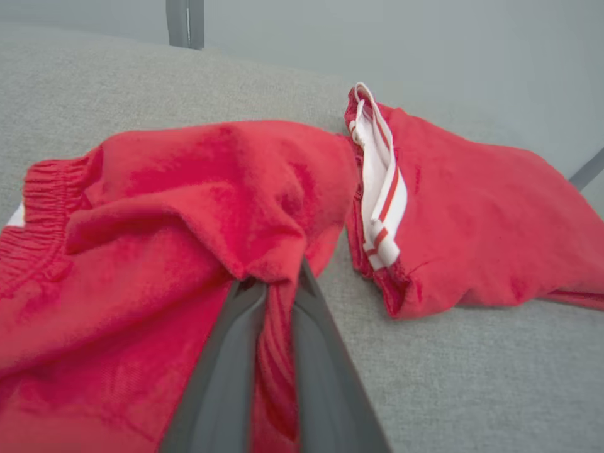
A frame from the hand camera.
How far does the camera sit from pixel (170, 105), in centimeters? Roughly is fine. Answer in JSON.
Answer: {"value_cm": 23}
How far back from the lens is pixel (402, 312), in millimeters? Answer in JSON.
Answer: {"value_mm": 156}
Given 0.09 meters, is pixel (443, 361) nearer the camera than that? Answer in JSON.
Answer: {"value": false}
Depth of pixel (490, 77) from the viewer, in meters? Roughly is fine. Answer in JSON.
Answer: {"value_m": 0.63}
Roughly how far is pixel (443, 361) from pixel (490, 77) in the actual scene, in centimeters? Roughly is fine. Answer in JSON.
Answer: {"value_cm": 66}
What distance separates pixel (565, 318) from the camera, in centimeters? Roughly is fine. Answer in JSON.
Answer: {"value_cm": 21}
